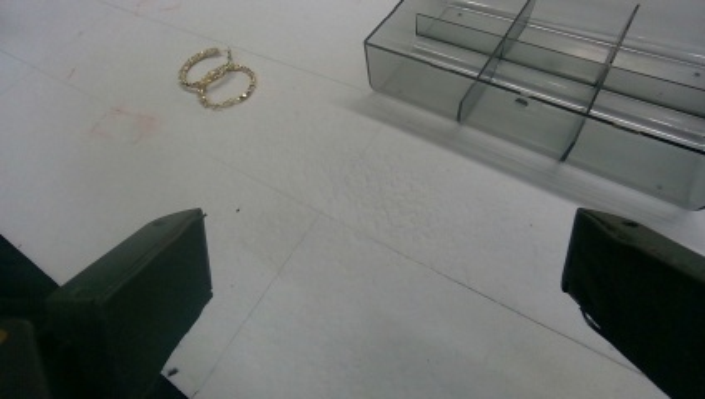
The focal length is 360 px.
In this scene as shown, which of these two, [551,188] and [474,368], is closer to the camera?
[474,368]

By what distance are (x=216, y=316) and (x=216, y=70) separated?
7.26 inches

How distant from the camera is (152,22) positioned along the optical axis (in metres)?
0.321

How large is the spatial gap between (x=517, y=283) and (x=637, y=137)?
3.36 inches

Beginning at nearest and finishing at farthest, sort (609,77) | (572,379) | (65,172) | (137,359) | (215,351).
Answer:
(137,359), (572,379), (215,351), (609,77), (65,172)

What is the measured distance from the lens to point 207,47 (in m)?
0.293

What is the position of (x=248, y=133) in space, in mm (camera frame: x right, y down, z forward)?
(-68, -43, 239)

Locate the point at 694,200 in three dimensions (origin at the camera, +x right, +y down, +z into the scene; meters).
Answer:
(0.165, 0.001, 0.173)

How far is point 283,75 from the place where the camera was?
10.37 inches

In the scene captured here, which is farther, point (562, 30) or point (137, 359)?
point (562, 30)

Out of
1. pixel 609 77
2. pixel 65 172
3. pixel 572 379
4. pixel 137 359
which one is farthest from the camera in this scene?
pixel 65 172

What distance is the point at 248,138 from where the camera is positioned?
23.7 cm

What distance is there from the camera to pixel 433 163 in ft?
0.687

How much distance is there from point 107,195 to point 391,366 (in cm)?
20.4

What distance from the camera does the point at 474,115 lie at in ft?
0.693

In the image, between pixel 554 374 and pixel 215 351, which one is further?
pixel 215 351

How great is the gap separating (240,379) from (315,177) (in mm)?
113

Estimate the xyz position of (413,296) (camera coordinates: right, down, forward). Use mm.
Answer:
(30, 47, 174)

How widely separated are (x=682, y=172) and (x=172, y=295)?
21.3 cm

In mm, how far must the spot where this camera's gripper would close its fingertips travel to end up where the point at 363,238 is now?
81

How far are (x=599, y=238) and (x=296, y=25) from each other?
27.8 centimetres

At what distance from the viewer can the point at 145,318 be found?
65 mm

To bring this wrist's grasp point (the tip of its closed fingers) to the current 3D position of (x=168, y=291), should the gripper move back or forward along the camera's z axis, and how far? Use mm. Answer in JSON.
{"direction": "back", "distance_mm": 40}

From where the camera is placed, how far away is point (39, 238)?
22.1 centimetres

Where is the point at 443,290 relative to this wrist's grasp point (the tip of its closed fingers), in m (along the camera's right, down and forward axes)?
(0.035, 0.037, 0.061)

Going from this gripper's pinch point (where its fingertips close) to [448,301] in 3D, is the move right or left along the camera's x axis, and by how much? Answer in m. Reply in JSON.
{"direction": "right", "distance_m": 0.037}

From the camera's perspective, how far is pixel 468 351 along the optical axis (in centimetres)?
15.9
